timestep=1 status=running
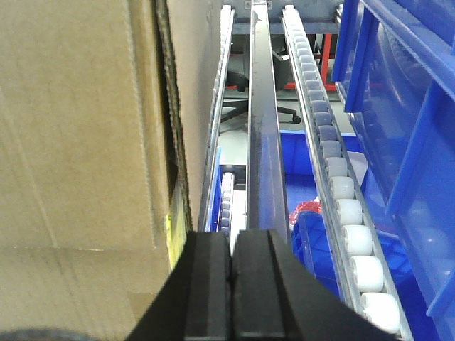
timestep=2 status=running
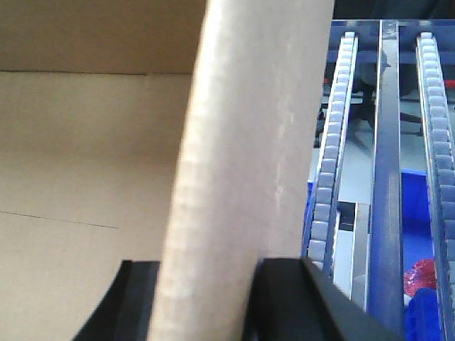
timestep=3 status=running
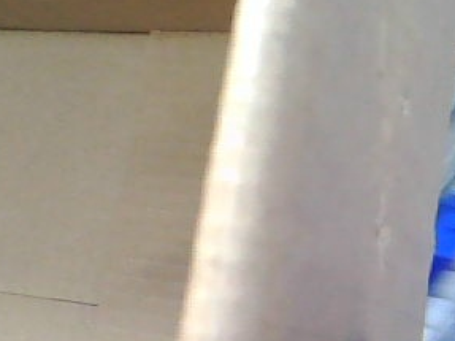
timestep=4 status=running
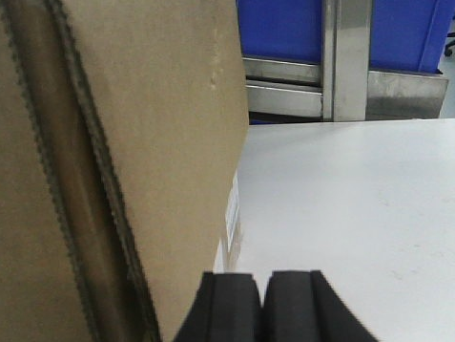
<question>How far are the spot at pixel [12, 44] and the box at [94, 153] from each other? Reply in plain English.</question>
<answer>The distance of the spot at pixel [12, 44] from the box at [94, 153] is about 2.9cm.</answer>
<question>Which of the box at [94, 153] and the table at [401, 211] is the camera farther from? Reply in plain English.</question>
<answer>Between the box at [94, 153] and the table at [401, 211], the more distant from the lens is the table.</answer>
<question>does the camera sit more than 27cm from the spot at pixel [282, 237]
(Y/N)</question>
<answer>Y</answer>
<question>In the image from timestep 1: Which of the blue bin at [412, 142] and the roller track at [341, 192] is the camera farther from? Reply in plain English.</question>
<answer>Between the blue bin at [412, 142] and the roller track at [341, 192], the greater distance from the camera belongs to the roller track.</answer>
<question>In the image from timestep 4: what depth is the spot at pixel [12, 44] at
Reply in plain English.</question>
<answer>The z-distance from the camera to the spot at pixel [12, 44] is 10.2cm.</answer>
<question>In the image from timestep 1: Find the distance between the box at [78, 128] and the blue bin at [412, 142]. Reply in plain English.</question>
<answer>The Euclidean distance from the box at [78, 128] to the blue bin at [412, 142] measures 23.8cm.</answer>
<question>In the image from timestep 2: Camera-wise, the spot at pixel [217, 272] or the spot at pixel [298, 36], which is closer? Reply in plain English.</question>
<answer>Between the spot at pixel [217, 272] and the spot at pixel [298, 36], the lens is nearest to the spot at pixel [217, 272].</answer>
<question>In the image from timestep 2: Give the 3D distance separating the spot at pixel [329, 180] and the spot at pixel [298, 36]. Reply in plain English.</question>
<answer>The Euclidean distance from the spot at pixel [329, 180] to the spot at pixel [298, 36] measures 61.2cm.</answer>
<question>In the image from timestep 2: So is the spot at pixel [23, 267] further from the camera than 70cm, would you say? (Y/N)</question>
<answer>N</answer>
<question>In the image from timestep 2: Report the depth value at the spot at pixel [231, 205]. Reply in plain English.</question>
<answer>The spot at pixel [231, 205] appears at a camera distance of 8.4cm.</answer>
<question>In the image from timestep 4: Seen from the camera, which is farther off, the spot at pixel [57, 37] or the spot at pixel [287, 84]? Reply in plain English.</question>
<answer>From the camera's viewpoint, the farther of the spot at pixel [57, 37] and the spot at pixel [287, 84] is the spot at pixel [287, 84].</answer>
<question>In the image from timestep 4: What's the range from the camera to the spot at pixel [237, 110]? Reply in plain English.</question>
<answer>Measured from the camera, the spot at pixel [237, 110] is 33.0cm away.</answer>
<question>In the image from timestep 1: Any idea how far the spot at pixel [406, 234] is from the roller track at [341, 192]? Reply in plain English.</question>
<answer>From the spot at pixel [406, 234] to the roller track at [341, 192] it is 10.5cm.</answer>
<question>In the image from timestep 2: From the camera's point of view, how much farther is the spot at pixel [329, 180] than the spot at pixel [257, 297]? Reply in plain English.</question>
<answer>From the camera, the spot at pixel [329, 180] is more distant than the spot at pixel [257, 297] by 62.6cm.</answer>
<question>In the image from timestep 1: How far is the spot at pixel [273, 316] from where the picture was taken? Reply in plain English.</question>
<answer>The distance between the lens and the spot at pixel [273, 316] is 7.4cm.</answer>
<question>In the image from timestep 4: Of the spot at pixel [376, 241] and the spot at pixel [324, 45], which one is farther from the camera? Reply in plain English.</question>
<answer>Comparing the spot at pixel [324, 45] with the spot at pixel [376, 241], the object at greater depth is the spot at pixel [324, 45].</answer>
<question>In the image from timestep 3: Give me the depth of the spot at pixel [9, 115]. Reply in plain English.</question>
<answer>Looking through the camera, the spot at pixel [9, 115] is about 38.9cm away.</answer>
